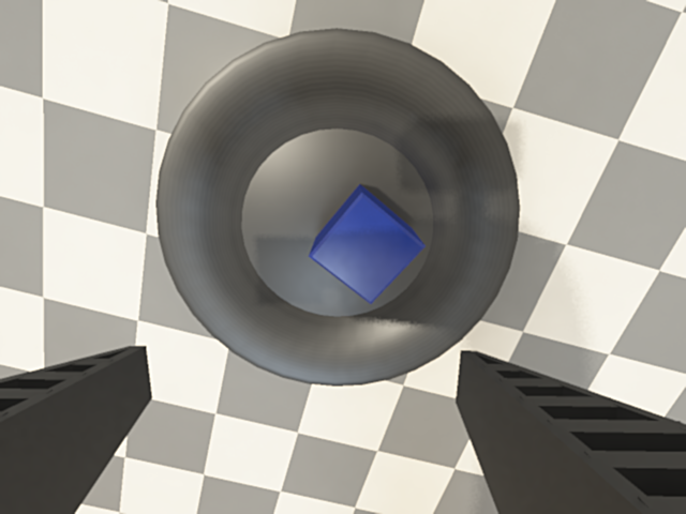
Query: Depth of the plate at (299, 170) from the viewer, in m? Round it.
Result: 0.18 m
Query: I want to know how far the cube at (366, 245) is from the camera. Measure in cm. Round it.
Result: 15 cm
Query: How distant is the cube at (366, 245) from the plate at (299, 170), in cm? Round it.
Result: 6 cm
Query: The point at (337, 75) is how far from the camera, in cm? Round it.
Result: 15 cm
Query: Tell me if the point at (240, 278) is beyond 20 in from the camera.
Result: no
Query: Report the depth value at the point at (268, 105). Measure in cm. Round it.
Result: 16 cm
